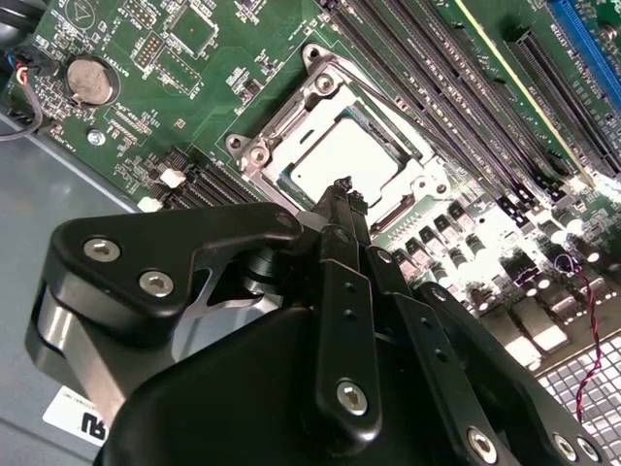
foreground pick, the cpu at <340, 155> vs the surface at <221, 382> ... The surface at <221, 382>
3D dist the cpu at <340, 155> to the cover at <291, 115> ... 0.030 metres
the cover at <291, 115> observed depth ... 0.178 metres
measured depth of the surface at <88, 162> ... 0.197 metres
